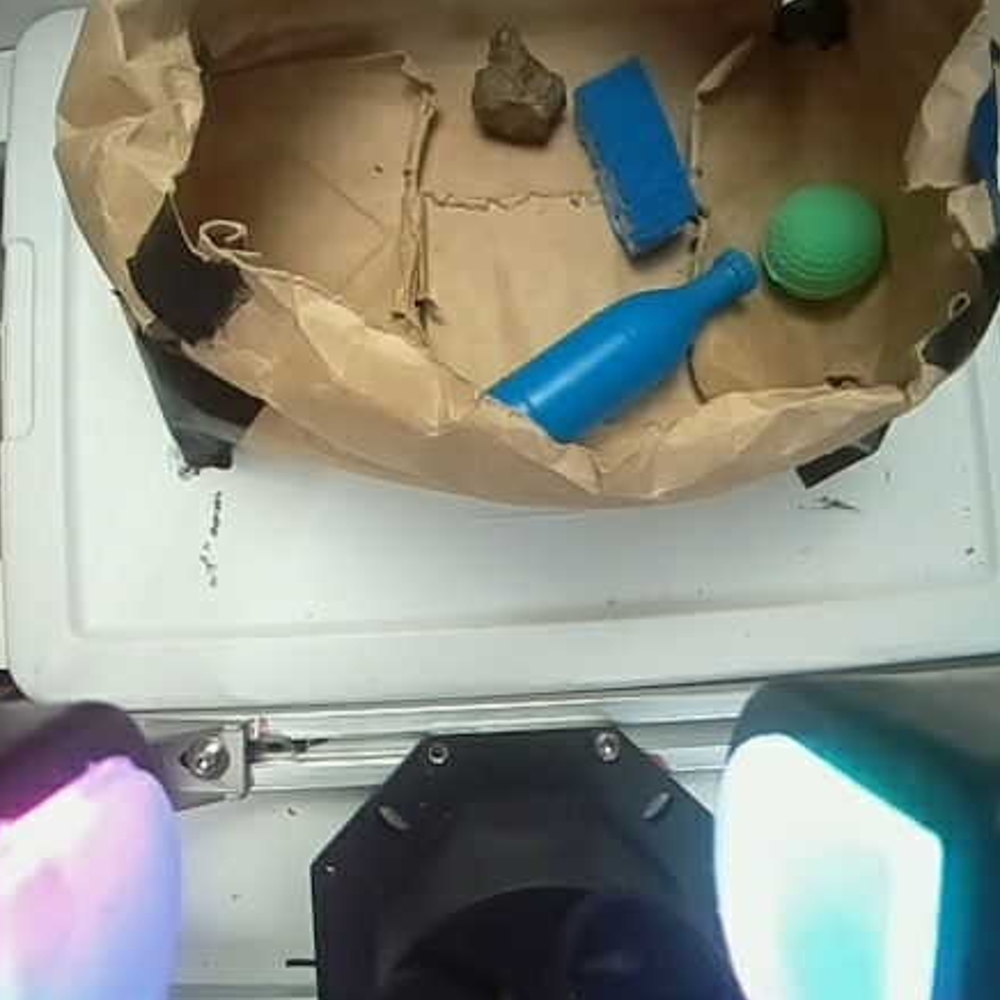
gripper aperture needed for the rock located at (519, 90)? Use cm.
It's about 3.6 centimetres across.

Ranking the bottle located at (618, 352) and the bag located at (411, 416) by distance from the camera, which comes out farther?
The bottle is further.

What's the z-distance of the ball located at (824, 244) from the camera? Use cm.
Roughly 25.9 centimetres.

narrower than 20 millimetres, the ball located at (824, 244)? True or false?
false

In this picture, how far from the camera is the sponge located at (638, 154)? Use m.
Depth: 0.270 metres.

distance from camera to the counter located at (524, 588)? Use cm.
It's 28.8 centimetres away.

